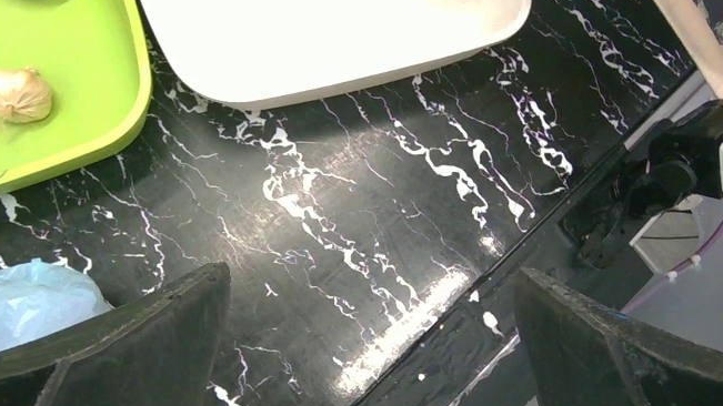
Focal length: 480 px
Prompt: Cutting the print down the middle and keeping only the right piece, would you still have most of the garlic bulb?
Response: No.

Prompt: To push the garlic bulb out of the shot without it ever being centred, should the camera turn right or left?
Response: Right.

